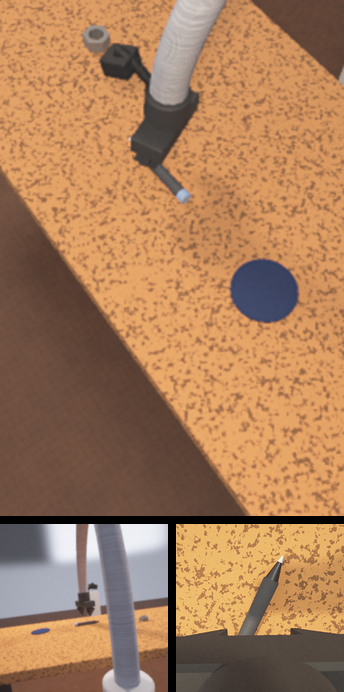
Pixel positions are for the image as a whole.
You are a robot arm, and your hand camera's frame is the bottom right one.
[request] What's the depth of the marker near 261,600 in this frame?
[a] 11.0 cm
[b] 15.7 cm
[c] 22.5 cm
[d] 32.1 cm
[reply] [b]
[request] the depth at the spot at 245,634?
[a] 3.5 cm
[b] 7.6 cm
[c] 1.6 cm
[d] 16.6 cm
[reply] [d]
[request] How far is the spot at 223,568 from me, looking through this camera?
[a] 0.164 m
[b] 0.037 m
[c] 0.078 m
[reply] [a]
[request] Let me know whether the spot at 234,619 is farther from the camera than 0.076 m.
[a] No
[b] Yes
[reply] [b]
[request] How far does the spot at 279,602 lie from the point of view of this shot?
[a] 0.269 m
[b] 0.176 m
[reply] [b]
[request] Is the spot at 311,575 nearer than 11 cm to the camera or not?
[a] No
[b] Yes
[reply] [a]
